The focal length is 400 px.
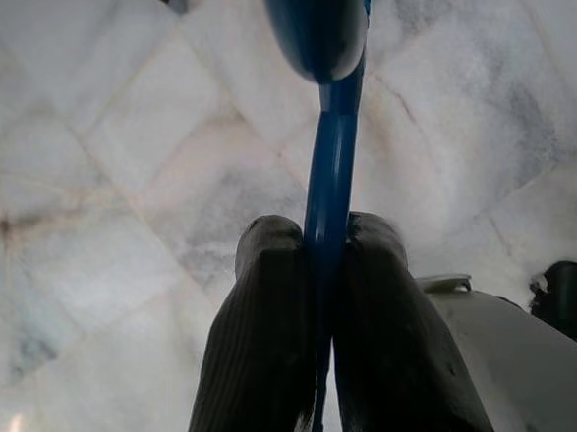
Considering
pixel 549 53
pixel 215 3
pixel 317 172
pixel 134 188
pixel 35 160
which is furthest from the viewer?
pixel 35 160

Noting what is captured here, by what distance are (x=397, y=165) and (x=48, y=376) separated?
802 millimetres

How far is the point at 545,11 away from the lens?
0.574 meters

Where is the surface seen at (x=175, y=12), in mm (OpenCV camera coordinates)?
(-197, -356, 672)

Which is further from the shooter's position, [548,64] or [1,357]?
[1,357]

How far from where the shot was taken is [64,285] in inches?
30.42

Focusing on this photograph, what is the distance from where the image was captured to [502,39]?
583mm

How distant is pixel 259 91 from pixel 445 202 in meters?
0.351

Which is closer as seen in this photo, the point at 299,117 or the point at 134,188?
the point at 299,117

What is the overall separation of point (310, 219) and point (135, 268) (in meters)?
0.720

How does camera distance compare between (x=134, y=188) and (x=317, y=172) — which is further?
(x=134, y=188)

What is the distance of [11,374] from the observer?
32.44 inches

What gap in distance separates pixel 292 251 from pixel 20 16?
1057 millimetres

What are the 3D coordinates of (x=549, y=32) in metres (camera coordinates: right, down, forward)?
(0.389, -0.273, 0.576)

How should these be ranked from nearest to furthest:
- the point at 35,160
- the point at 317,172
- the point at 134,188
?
the point at 317,172 → the point at 134,188 → the point at 35,160

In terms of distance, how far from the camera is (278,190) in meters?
0.659

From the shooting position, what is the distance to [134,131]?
71.0 cm

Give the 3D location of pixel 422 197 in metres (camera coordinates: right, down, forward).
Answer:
(0.209, -0.029, 0.615)

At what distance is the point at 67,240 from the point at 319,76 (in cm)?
82.7

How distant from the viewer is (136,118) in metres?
0.708

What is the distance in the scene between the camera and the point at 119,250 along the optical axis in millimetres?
736

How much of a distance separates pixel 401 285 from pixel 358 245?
0.50 inches

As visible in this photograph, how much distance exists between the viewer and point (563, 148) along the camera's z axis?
0.585 m
